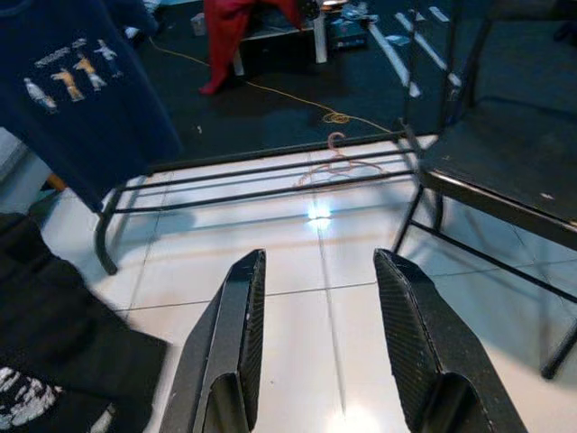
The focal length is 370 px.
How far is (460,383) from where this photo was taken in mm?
67

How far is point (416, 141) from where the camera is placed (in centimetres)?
114.6

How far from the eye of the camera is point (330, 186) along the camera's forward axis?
4.060 feet

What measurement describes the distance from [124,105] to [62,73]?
14.3 cm

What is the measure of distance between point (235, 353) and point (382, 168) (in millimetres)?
1258

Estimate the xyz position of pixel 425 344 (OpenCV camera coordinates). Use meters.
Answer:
(0.027, 0.026, 0.073)

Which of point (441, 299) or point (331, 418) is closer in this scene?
point (441, 299)

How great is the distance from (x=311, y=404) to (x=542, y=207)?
22.74 inches

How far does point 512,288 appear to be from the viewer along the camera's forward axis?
89.4 centimetres

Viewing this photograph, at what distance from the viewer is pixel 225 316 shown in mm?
80

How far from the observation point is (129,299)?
1.02 m

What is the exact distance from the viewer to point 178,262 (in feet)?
3.57

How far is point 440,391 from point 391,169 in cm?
124.8

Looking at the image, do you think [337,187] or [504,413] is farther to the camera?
[337,187]

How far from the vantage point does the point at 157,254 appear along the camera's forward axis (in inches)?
44.18

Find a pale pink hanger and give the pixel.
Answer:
(338, 164)

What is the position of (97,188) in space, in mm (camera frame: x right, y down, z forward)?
(-499, -62, 959)

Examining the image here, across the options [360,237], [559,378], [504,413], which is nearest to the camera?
[504,413]
